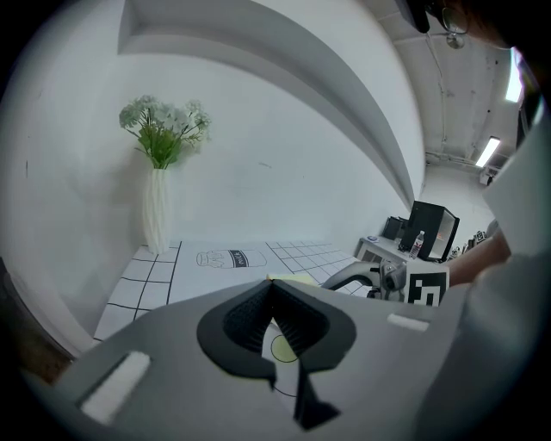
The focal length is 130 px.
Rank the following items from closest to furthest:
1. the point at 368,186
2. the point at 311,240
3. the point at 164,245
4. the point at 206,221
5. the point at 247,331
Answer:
the point at 247,331 → the point at 164,245 → the point at 206,221 → the point at 311,240 → the point at 368,186

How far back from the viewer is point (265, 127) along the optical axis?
36.0 cm

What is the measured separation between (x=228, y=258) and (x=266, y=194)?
24.2 centimetres

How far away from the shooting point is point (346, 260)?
0.489 metres

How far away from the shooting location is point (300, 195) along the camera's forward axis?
50.9 cm

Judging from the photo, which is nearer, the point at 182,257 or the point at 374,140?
the point at 182,257

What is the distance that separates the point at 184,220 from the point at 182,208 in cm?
3.7

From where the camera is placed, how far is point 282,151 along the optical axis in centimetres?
41.5

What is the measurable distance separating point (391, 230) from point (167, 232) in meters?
1.837

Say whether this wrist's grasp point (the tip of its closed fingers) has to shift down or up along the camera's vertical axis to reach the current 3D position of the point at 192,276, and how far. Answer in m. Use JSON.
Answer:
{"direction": "down", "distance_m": 0.071}

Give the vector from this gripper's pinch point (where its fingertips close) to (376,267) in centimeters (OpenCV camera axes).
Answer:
(16.1, 2.6, 6.3)

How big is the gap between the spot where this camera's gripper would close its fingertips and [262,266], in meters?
0.250

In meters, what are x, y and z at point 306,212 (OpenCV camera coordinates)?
(0.141, -0.030, 0.555)

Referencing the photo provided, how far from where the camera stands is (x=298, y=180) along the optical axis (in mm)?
483

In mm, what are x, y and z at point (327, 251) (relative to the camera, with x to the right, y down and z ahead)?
(237, 144, 537)

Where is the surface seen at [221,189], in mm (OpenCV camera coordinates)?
(-154, -88, 368)

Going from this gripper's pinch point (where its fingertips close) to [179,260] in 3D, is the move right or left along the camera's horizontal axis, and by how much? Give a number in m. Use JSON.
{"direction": "left", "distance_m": 0.241}

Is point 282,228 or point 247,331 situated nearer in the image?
point 247,331

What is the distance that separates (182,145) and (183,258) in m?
0.279

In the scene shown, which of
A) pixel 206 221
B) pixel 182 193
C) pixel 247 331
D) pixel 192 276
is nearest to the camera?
pixel 247 331

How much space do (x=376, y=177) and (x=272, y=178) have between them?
0.869m

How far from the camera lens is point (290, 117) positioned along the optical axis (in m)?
0.381

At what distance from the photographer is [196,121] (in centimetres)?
22.0

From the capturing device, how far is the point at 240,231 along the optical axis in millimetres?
439

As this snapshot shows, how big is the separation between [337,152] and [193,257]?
69.1 centimetres

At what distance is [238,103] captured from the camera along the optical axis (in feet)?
0.974

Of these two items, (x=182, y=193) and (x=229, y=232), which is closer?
(x=182, y=193)
